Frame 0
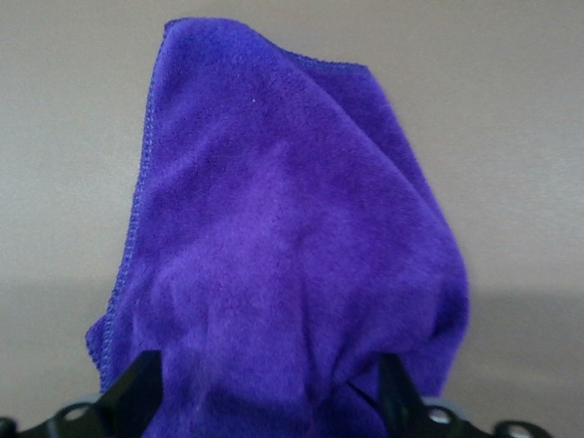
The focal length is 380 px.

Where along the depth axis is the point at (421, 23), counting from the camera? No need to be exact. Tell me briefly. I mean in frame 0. The camera depth at the point at (421, 23) is 18 cm.
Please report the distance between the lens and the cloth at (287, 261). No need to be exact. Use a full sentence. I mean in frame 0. Measured from the camera, the cloth at (287, 261) is 16 cm away.
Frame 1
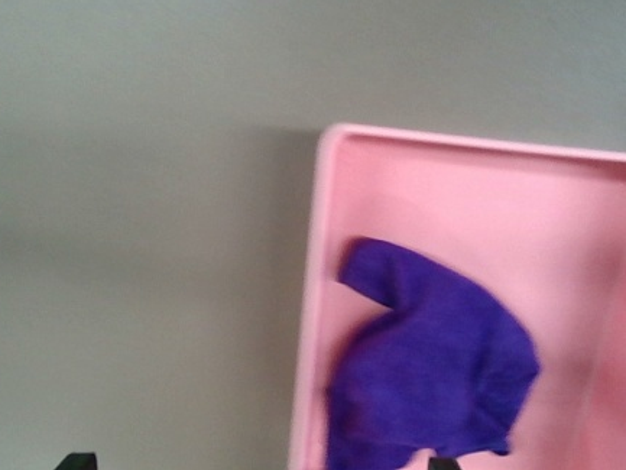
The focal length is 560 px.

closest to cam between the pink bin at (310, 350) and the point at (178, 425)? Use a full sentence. Between the pink bin at (310, 350) and the point at (178, 425), the lens is nearest to the pink bin at (310, 350).
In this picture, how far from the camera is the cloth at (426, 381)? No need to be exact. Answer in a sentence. The distance from the camera to the cloth at (426, 381) comes out to 42 cm.
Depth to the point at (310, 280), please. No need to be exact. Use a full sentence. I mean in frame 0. From where the picture was taken, the point at (310, 280) is about 16 cm away.
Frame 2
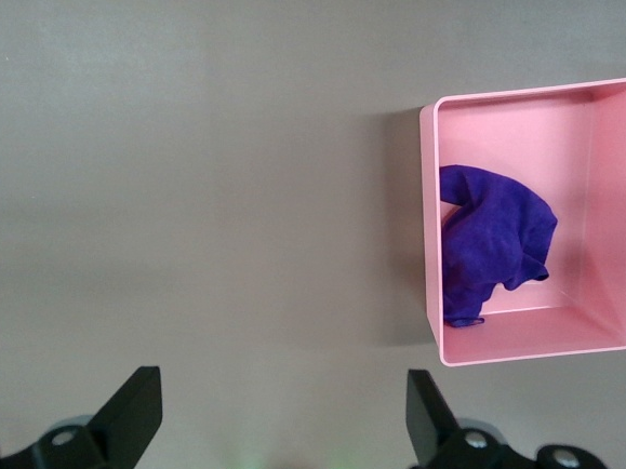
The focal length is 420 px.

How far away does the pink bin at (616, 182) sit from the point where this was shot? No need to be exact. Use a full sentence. From where the picture was taken, the pink bin at (616, 182) is about 50 cm away.
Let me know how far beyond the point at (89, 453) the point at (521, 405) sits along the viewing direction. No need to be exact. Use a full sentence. Along the optical axis, the point at (521, 405) is offset behind the point at (89, 453) by 55 cm.
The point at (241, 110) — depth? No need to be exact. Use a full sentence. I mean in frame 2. From the look of it, the point at (241, 110) is 52 cm from the camera.
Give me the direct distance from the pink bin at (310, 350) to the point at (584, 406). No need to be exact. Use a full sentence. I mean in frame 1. The distance from the pink bin at (310, 350) to the point at (584, 406) is 26 cm.
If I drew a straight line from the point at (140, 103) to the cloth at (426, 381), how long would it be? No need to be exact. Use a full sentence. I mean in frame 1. The estimated distance from the cloth at (426, 381) to the point at (140, 103) is 30 cm.
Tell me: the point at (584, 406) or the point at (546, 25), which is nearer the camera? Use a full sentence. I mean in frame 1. Between the point at (584, 406) and the point at (546, 25), the one that comes first in depth is the point at (546, 25).
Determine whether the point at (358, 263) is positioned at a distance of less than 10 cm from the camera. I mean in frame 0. No.
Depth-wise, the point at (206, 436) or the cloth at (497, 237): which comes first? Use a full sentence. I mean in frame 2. In the depth comparison of the point at (206, 436) and the cloth at (497, 237), the closer one is the cloth at (497, 237).
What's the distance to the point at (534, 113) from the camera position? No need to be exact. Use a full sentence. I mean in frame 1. The distance between the lens and the point at (534, 113) is 40 cm.
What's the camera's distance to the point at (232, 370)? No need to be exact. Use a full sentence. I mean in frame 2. The distance from the camera to the point at (232, 370) is 63 cm.
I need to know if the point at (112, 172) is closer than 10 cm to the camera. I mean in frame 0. No.
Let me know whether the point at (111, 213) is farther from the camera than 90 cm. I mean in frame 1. No.
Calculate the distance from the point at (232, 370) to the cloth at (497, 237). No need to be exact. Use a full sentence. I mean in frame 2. The actual distance between the point at (232, 370) and the cloth at (497, 237) is close to 42 cm.
